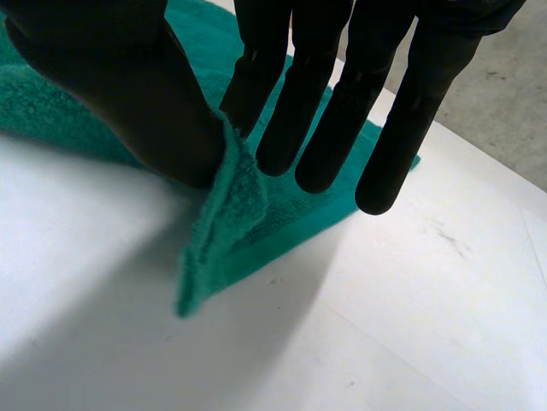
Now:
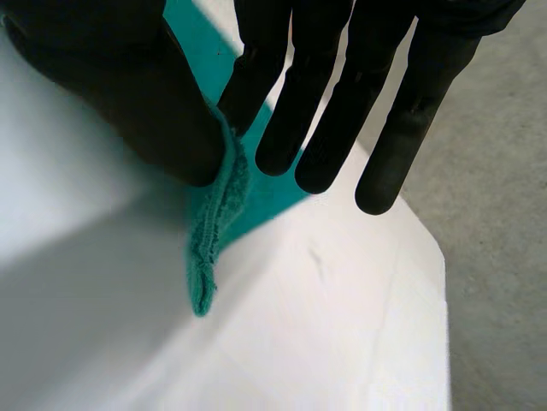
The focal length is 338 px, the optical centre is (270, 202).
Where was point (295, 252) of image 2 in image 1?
[424, 233]
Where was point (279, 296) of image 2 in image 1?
[433, 286]
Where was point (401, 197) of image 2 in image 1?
[489, 154]
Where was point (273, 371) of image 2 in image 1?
[466, 375]
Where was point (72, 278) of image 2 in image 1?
[225, 314]
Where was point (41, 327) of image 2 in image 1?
[215, 377]
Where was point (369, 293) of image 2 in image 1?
[516, 262]
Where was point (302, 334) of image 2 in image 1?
[475, 324]
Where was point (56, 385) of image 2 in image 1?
out of view
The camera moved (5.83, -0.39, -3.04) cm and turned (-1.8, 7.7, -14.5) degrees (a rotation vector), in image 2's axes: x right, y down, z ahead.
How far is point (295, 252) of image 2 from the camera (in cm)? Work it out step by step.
Same point in image 1: (424, 233)
Lens distortion: small
With the camera's turn undone = (424, 233) rotated by (1.8, -7.7, 14.5) degrees = (362, 251)
Disparity in x = 362 − 295 = 67 px
Pixels from centre = 362 − 270 = 92 px
Depth = (focal length × move right − pixels from centre × move ahead) ÷ disparity = (338 × 5.83 − 92 × (-3.04)) ÷ 67 = (1970.54 − (-279.68)) ÷ 67 = 2250.22 ÷ 67 = 33.6 cm
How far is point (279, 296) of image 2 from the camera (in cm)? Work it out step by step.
Same point in image 1: (433, 286)
Lens distortion: small
With the camera's turn undone = (433, 286) rotated by (1.8, -7.7, 14.5) degrees = (357, 301)
Disparity in x = 357 − 279 = 78 px
Pixels from centre = 357 − 270 = 87 px
Depth = (focal length × move right − pixels from centre × move ahead) ÷ disparity = (338 × 5.83 − 87 × (-3.04)) ÷ 78 = (1970.54 − (-264.48)) ÷ 78 = 2235.02 ÷ 78 = 28.7 cm
